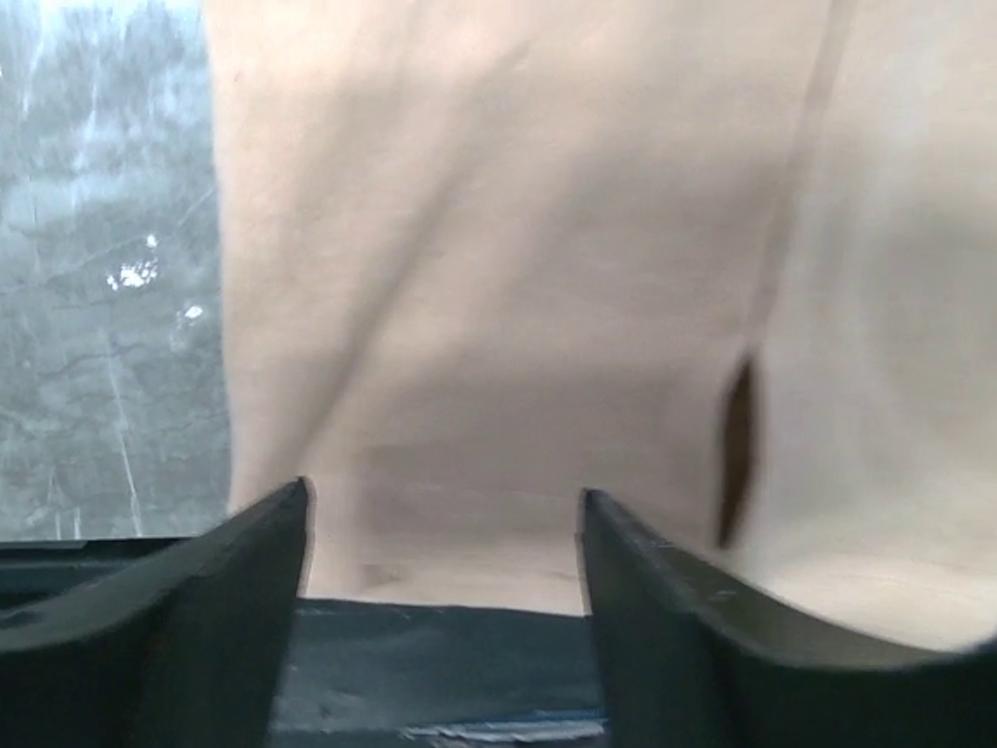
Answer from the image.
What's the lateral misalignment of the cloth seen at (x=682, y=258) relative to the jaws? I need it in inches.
Right by 2.2 in.
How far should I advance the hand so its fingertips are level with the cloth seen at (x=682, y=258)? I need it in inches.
Around 2.0 in.
